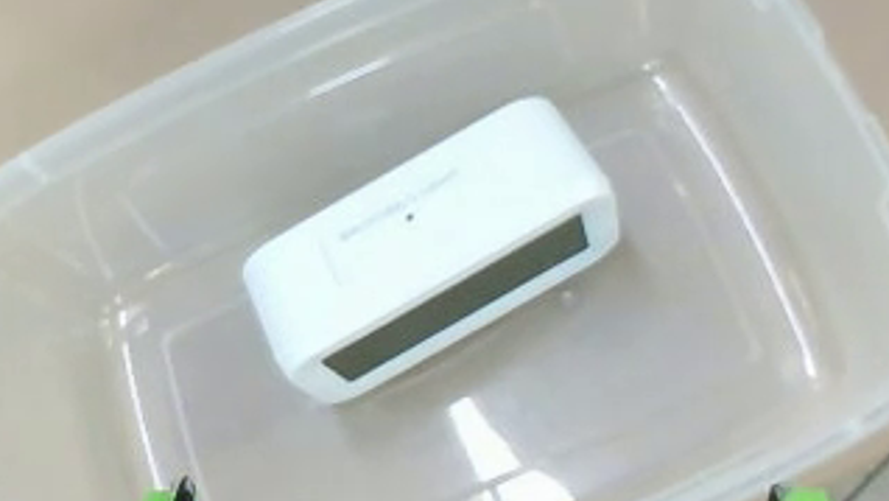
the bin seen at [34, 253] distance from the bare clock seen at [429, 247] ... 6.6 in
